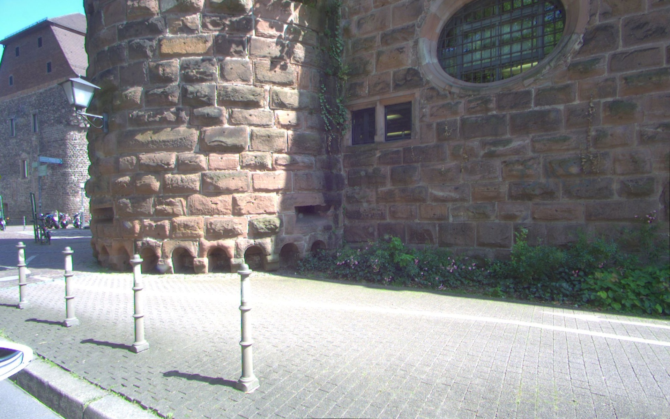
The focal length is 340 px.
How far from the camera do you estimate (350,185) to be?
801cm

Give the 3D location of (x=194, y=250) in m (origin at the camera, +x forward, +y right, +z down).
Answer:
(6.78, -2.80, 0.66)

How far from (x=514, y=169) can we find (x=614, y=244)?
6.23 ft

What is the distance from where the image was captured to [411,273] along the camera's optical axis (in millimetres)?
6125

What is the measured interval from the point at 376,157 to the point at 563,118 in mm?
3525

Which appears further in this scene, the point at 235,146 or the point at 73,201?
the point at 73,201

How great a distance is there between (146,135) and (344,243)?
4.71 metres

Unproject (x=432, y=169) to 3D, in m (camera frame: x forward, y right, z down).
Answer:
(7.03, 1.99, -0.92)

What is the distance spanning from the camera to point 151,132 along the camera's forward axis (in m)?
6.81

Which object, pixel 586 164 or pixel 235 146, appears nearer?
pixel 586 164

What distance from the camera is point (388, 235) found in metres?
6.78

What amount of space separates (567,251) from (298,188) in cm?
510

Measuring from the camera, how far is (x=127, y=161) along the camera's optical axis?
6.96 meters

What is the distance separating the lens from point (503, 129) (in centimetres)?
634

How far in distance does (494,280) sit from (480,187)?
176 cm

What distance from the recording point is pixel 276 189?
7.05 m

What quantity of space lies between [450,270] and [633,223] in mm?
2894

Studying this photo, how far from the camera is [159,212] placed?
679cm

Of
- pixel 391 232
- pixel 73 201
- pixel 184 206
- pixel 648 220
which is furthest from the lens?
pixel 73 201

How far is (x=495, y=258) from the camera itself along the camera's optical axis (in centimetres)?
651

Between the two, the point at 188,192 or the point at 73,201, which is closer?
the point at 188,192

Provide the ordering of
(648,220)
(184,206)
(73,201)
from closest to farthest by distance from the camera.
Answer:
(648,220)
(184,206)
(73,201)

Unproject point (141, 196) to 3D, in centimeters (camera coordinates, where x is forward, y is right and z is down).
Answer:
(690, -391, -39)
